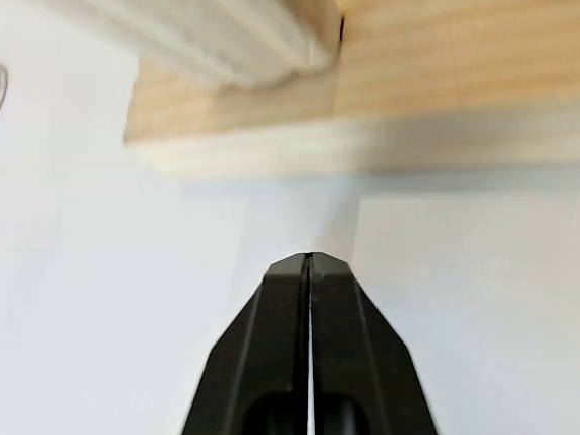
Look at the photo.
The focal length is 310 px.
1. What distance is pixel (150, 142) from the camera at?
Approximately 12.3 centimetres
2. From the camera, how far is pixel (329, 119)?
Approximately 9.1 centimetres
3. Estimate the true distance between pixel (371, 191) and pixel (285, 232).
Approximately 3.5 centimetres
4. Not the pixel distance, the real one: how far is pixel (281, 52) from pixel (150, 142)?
Approximately 6.4 centimetres
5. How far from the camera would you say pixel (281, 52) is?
Approximately 8.9 centimetres
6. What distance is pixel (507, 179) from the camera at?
Approximately 8.8 centimetres
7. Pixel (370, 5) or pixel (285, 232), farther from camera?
Pixel (285, 232)
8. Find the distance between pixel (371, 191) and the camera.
Approximately 10.5 centimetres
